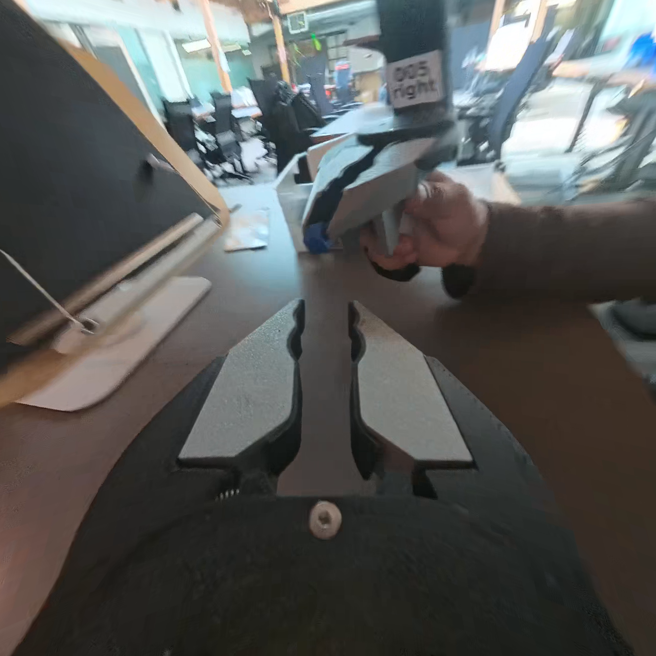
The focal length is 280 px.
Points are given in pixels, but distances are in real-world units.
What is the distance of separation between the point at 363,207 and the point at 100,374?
309 millimetres

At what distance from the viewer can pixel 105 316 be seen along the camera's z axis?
203 millimetres

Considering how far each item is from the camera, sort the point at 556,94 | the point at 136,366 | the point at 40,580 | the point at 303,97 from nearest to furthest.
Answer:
the point at 40,580
the point at 136,366
the point at 303,97
the point at 556,94

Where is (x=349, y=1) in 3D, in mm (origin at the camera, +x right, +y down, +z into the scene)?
(371, -5670, 4780)

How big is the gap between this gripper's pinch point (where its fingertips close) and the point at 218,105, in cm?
398.9

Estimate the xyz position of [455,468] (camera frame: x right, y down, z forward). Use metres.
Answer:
(0.029, 0.032, 0.062)

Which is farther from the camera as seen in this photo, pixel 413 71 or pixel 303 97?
pixel 303 97

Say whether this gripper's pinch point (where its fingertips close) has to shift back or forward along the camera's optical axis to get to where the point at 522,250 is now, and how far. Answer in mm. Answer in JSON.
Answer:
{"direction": "forward", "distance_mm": 116}

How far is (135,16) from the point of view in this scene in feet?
15.27

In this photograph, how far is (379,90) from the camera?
3918 mm

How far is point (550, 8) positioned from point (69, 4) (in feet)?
23.95

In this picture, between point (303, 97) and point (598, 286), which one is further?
point (303, 97)

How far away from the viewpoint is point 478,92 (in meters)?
4.42

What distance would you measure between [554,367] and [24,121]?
1.592ft

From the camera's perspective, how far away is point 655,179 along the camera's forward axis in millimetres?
2200

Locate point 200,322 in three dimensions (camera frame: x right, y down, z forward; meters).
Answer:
(-0.157, -0.007, 0.339)

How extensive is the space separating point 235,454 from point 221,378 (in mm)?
28

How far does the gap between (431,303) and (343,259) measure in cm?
15.6

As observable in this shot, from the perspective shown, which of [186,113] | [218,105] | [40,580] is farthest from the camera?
[218,105]

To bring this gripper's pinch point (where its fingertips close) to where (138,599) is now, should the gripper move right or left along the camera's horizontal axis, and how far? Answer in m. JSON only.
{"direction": "left", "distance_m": 0.028}

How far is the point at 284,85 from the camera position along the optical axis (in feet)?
6.19

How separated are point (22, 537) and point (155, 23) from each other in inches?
305.66

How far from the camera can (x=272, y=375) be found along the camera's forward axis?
0.09 metres

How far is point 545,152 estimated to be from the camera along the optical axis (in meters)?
3.25

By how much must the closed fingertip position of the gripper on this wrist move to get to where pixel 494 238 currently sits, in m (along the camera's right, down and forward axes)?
(0.161, -0.072, 0.112)

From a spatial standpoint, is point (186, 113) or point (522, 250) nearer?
point (522, 250)

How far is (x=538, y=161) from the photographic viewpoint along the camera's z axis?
3.01 meters
